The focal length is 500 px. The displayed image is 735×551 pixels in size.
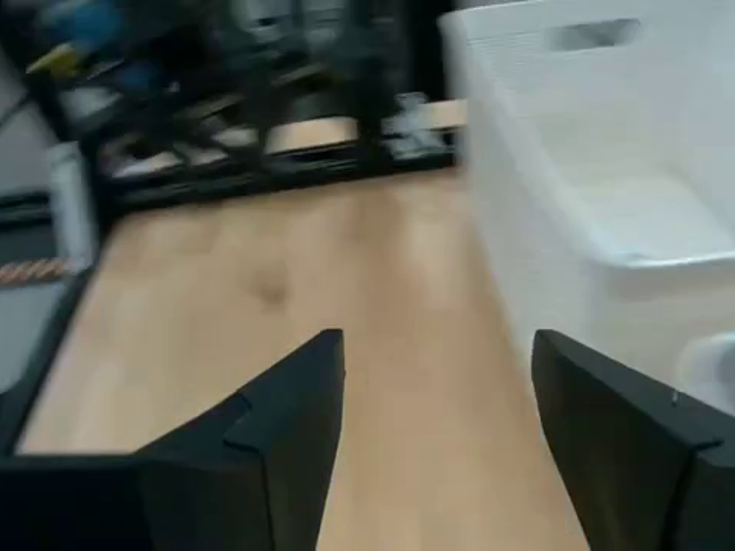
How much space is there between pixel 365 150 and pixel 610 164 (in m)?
0.31

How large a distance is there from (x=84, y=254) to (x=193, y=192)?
0.503 feet

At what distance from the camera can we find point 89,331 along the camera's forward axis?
54.7 cm

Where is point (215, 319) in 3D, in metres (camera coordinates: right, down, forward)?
(-0.159, 0.046, 0.531)

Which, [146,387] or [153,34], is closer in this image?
[153,34]

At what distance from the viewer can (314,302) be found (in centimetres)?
52.7

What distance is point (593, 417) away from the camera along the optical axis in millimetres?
79

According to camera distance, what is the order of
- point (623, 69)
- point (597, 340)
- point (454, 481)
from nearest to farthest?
point (597, 340)
point (454, 481)
point (623, 69)

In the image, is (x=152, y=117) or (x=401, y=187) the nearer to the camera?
(x=152, y=117)

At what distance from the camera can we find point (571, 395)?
0.09 meters

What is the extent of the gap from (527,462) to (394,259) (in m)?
0.26

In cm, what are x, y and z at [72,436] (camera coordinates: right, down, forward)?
(-26.1, 14.4, 45.4)

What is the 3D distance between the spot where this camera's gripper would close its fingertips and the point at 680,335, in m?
0.21

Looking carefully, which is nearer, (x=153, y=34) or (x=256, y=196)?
(x=153, y=34)

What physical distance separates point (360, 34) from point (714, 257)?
0.47m

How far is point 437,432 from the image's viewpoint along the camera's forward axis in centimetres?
40.3

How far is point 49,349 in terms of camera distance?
0.54 metres

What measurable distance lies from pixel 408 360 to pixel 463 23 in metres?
0.34

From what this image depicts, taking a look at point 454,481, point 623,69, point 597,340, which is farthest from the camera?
point 623,69

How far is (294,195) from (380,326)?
0.871ft

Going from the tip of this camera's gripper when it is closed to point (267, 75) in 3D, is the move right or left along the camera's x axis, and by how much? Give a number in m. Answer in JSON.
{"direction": "left", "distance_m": 0.095}

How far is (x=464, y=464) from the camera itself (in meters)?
0.38

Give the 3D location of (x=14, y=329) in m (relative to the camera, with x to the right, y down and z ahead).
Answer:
(-0.390, 0.060, 0.569)

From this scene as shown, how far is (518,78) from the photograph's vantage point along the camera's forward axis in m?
0.53

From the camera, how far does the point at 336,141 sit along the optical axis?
70.1 centimetres

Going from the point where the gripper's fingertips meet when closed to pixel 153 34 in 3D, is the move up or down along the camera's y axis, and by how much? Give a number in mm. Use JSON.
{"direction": "up", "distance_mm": 184}

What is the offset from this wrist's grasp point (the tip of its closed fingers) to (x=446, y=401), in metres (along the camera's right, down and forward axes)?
(0.051, 0.089, 0.313)
